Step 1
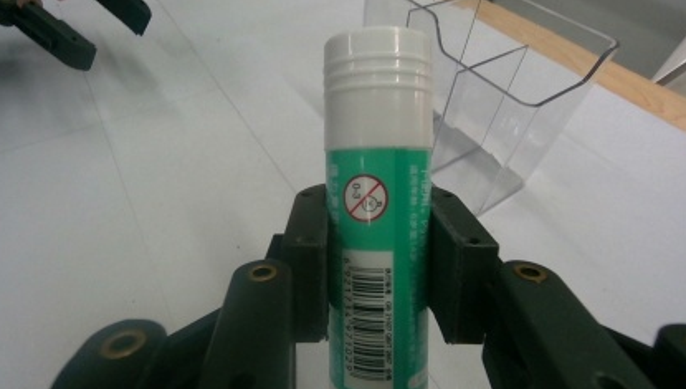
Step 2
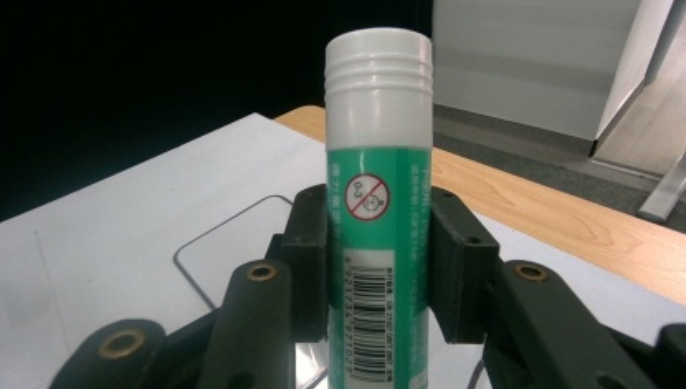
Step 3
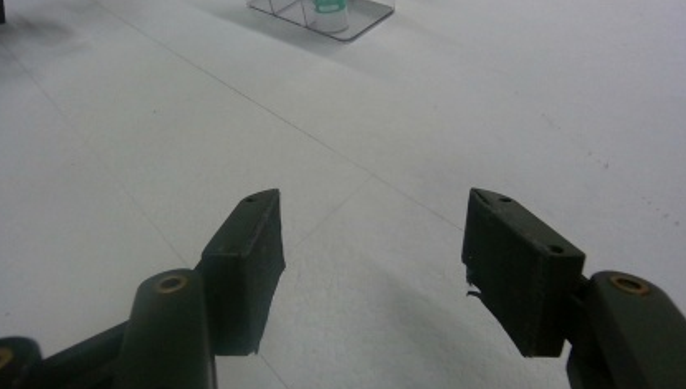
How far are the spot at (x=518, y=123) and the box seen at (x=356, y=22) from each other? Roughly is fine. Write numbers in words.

One hundred fifty millimetres.

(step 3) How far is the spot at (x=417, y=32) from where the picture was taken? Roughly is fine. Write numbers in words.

Two hundred fifty-eight millimetres.

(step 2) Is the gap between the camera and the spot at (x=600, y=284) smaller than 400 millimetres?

Yep.

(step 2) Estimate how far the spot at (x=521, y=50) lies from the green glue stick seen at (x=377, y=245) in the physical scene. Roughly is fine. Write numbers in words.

One thousand six hundred seventeen millimetres.

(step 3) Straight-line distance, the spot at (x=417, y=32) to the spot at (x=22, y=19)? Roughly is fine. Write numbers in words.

Three hundred ninety-four millimetres.

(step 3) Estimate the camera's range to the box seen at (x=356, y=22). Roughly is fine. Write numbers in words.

Two hundred seventy-five millimetres.

